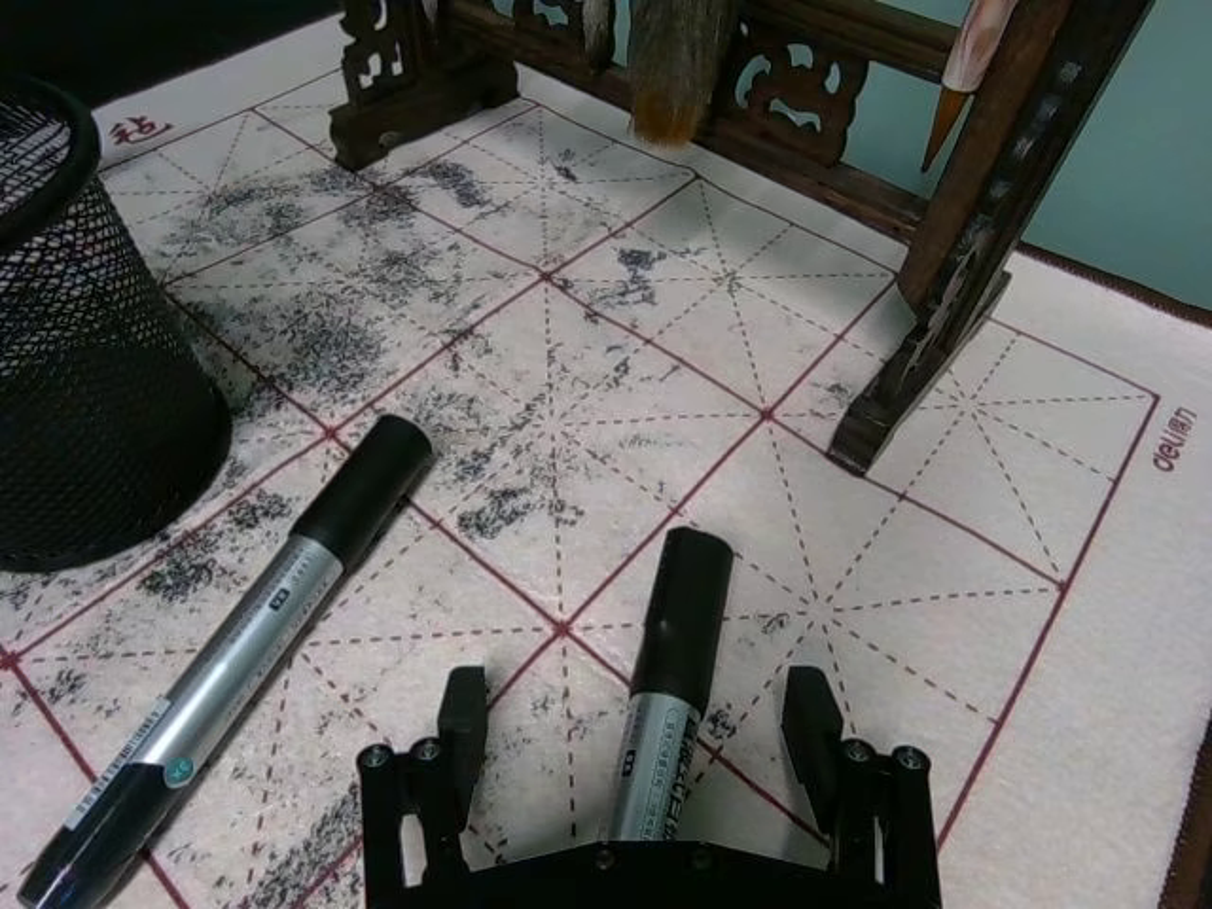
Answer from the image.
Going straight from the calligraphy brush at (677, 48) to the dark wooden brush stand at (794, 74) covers 3.9 cm.
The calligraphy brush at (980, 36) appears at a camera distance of 17.6 cm.
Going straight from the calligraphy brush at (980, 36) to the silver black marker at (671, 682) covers 17.0 cm.
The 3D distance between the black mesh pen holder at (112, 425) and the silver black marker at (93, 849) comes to 9.9 cm.
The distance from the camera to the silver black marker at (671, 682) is 17.6 cm.
